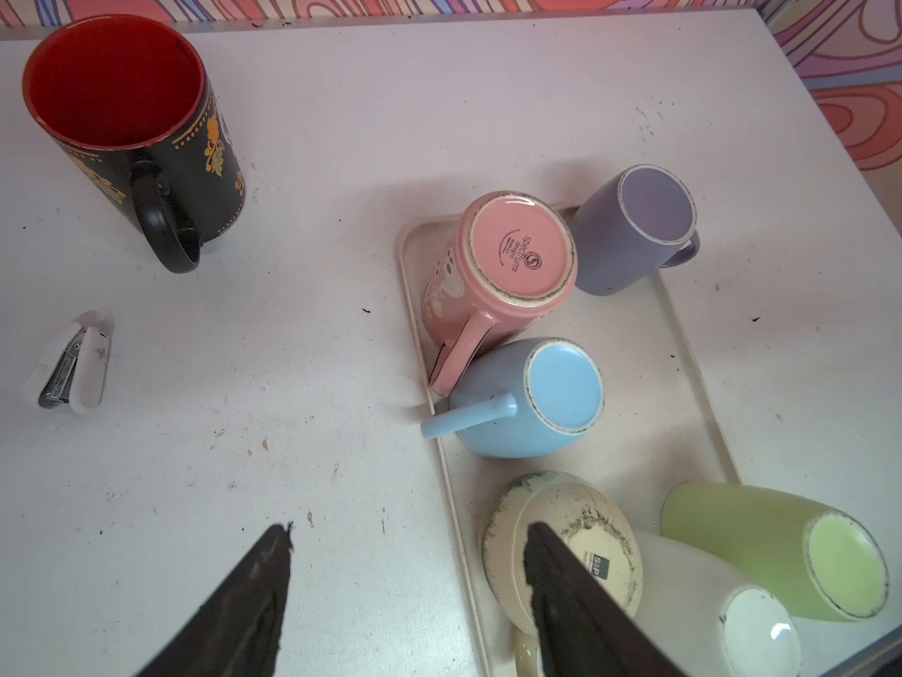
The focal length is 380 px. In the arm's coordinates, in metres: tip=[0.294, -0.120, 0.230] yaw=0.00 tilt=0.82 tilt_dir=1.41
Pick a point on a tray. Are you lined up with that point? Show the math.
Tray: at (642, 381)
Going straight down, the gripper lands at: (358, 503)
Gap right in the image ~ 0.269 m
Gap up in the image ~ 0.097 m
Image right, in the arm's axes = (cos(yaw), sin(yaw)) = (cos(0.00), sin(0.00)) = (1.000, 0.000)
Image up, in the arm's axes = (-sin(yaw), cos(yaw)) = (0.000, 1.000)
Move = gap right * image right + gap up * image up = 0.269 * (1.000, 0.000) + 0.097 * (0.000, 1.000) = (0.269, 0.097) m
Goal = tip + move = (0.294, -0.120) + (0.269, 0.097) = (0.563, -0.023) m
Length of the move = sqrt(0.269**2 + 0.097**2) = 0.286 m
Lined up (within 0.02 m)? 0.286 >= 0.02, so no
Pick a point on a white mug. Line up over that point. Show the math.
White mug: at (760, 627)
Going straight down, the gripper lands at: (358, 503)
Gap right in the image ~ 0.225 m
Gap up in the image ~ -0.060 m
Image right, in the arm's axes = (cos(yaw), sin(yaw)) = (cos(0.00), sin(0.00)) = (1.000, 0.000)
Image up, in the arm's axes = (-sin(yaw), cos(yaw)) = (0.000, 1.000)
Move = gap right * image right + gap up * image up = 0.225 * (1.000, 0.000) + (-0.060) * (0.000, 1.000) = (0.225, -0.060) m
Goal = tip + move = (0.294, -0.120) + (0.225, -0.060) = (0.519, -0.180) m
Length of the move = sqrt(0.225**2 + (-0.060)**2) = 0.233 m
Already lined up (within 0.02 m)? 0.233 >= 0.02, so no
